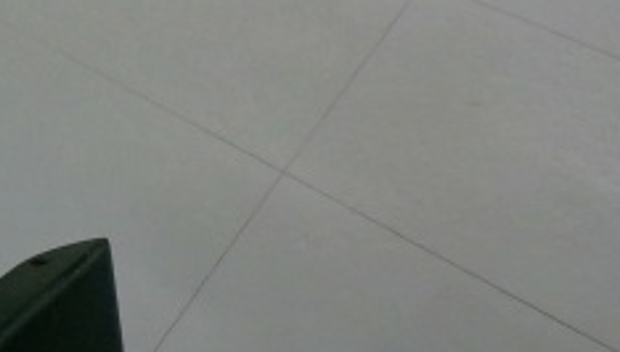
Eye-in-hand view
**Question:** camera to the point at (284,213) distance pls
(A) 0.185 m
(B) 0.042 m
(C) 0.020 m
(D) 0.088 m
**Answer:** (A) 0.185 m

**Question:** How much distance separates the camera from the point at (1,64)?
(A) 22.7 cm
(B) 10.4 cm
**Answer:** (A) 22.7 cm

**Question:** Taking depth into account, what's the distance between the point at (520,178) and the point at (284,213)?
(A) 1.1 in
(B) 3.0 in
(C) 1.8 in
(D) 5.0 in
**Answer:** (B) 3.0 in

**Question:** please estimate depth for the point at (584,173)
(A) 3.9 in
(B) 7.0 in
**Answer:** (B) 7.0 in

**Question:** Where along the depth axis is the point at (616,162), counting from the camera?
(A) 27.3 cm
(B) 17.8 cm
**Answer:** (B) 17.8 cm

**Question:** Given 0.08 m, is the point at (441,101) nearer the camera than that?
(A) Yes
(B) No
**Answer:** (B) No

